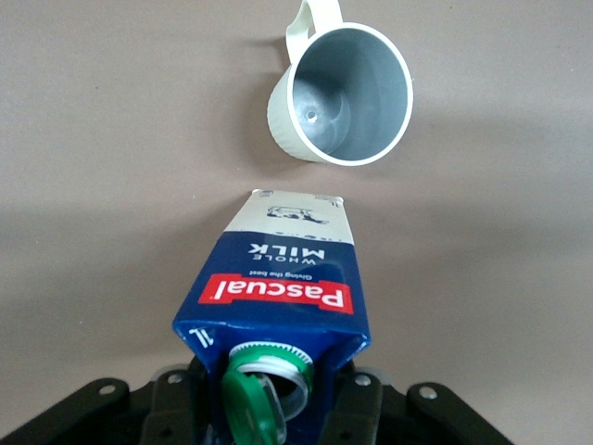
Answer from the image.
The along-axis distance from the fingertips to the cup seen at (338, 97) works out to 6.1 inches.
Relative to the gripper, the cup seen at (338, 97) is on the right.
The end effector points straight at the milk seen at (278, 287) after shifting 0.1 inches to the right and 1.6 inches up.
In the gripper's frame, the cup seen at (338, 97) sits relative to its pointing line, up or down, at 6.2 inches up.
